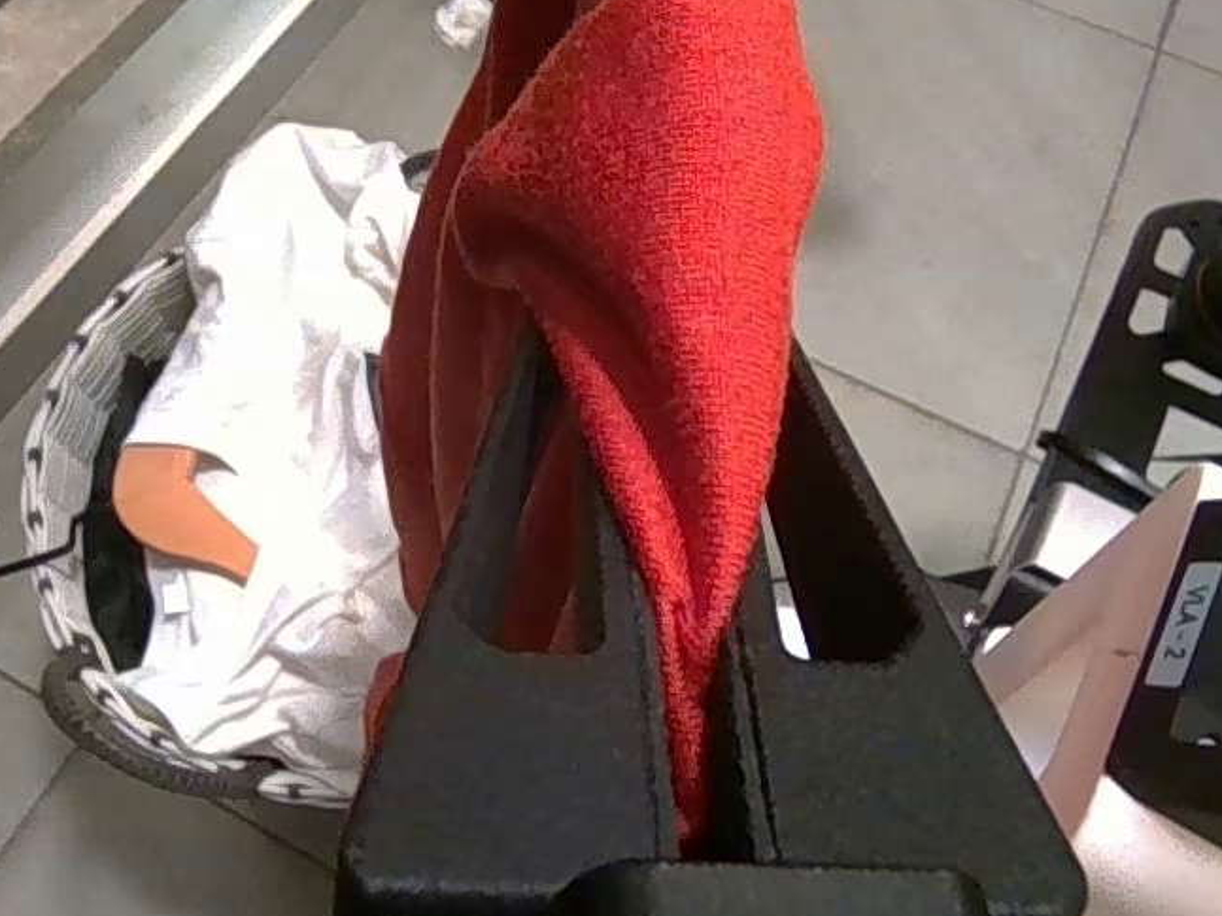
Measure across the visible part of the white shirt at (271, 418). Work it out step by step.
Physical size ≈ 40.4 cm
Edge pixels: (266, 755), (276, 128)
Size in the image = sqrt((276 - 266)^2 + (755 - 128)^2) = 627 px
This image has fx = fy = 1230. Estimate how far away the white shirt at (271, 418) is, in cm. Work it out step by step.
Depth = focal length * physical size / size in the image = 1230 * 40.4 / 627 = 79.3 cm
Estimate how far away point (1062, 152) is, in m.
1.375
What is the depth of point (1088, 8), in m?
1.496
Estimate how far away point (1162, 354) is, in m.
0.662
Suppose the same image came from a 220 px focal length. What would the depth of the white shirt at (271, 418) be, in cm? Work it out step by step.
Depth = focal length * physical size / size in the image = 220 * 40.4 / 627 = 14.2 cm
